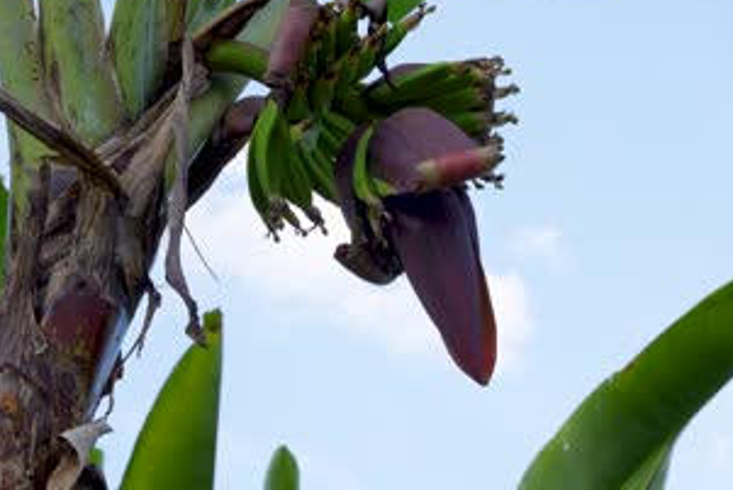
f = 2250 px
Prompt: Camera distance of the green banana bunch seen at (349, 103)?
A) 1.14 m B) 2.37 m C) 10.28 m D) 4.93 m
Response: B

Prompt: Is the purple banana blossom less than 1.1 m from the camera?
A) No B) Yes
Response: A

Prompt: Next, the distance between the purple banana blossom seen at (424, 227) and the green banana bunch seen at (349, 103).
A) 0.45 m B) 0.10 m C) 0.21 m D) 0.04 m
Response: C

